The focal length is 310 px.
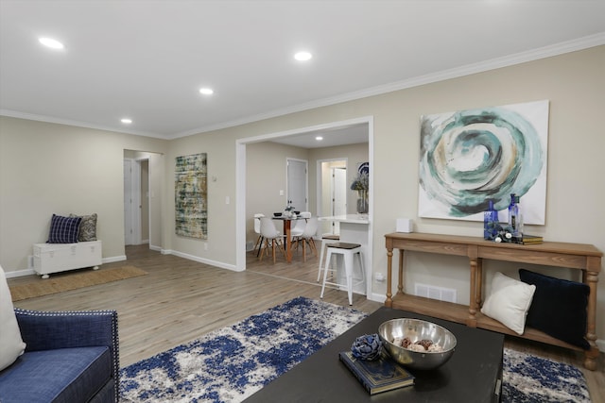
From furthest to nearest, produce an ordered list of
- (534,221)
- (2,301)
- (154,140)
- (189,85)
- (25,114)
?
(154,140)
(25,114)
(189,85)
(534,221)
(2,301)

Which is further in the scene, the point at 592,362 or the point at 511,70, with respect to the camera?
the point at 511,70

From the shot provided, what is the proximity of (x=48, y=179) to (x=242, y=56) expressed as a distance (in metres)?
4.46

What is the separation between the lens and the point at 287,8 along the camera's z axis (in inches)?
81.7

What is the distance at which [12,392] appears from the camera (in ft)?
4.03

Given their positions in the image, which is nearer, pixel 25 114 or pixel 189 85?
pixel 189 85

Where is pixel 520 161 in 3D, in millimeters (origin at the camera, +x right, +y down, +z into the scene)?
(1960, -357, 2748)

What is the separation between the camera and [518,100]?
2.79 meters

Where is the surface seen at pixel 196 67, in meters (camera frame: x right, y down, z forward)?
(-1.05, -1.33, 3.03)

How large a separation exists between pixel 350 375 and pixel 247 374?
1086 mm

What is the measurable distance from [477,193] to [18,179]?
253 inches

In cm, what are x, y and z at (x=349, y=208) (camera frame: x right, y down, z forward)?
(124, 17, 807)

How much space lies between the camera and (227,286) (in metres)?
4.30

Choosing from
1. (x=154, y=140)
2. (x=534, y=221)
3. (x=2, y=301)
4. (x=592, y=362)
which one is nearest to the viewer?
(x=2, y=301)

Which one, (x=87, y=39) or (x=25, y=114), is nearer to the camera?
(x=87, y=39)

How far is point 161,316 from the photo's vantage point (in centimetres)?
323

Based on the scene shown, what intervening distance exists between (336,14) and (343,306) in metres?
2.88

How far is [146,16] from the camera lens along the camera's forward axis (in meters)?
2.17

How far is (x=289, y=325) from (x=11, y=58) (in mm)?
3592

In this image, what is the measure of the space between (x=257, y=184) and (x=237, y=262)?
2433mm

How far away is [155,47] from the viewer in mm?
2625

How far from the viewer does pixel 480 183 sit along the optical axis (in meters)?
2.93

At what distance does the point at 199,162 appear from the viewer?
5.84 meters
